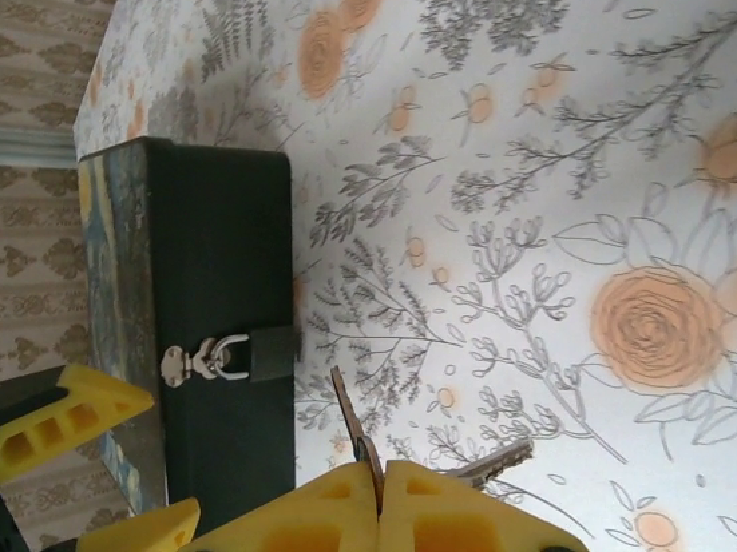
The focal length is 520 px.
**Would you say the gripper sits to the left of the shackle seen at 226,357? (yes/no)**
No.

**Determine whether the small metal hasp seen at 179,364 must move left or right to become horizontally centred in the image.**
Right.

